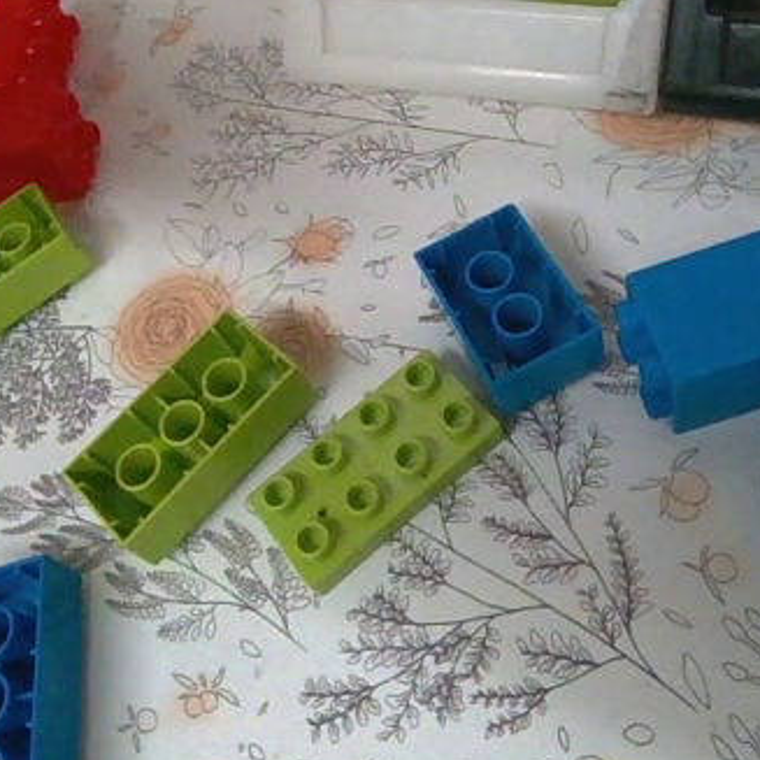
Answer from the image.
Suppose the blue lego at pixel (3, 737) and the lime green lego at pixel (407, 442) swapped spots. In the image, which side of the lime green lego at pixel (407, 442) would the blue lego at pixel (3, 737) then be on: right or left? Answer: right
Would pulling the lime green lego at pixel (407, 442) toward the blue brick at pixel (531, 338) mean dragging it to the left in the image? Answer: no
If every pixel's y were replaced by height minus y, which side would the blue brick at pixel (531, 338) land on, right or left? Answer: right
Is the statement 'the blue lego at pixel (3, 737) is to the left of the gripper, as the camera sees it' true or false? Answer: true
